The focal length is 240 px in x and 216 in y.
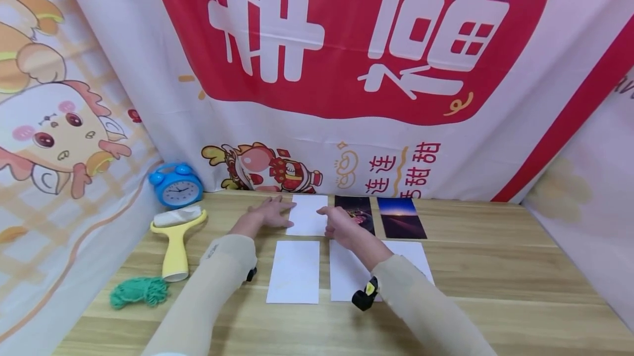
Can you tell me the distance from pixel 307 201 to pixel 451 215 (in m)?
0.403

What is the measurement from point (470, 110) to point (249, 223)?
54.6 centimetres

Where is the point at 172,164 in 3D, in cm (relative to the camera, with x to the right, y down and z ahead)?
(-38.5, -3.8, 61.5)

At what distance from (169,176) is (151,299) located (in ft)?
1.032

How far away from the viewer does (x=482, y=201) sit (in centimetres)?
70.4

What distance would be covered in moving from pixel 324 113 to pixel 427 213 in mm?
418

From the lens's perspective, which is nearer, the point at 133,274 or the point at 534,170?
the point at 133,274

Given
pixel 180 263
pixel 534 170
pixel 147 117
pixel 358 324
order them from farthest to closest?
pixel 534 170, pixel 147 117, pixel 180 263, pixel 358 324

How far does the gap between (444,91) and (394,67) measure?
0.120 m

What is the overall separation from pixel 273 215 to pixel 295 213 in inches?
4.47

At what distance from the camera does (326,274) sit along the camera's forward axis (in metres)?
0.511

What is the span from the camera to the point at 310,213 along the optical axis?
64.9 centimetres

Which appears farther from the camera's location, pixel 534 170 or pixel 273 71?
pixel 534 170

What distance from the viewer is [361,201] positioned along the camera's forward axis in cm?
69.1

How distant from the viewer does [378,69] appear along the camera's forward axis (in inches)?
18.55

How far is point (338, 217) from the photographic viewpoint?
0.461 meters

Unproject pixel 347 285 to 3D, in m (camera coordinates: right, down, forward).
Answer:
(0.054, 0.249, 0.496)

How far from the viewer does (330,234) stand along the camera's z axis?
1.813ft

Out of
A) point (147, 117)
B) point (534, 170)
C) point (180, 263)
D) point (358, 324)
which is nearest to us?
point (358, 324)

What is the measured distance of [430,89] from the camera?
0.492 m

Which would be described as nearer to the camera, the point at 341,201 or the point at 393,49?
the point at 393,49

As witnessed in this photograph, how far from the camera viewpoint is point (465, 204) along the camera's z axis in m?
0.697

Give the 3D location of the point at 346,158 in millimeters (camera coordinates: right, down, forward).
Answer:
(63, -56, 616)
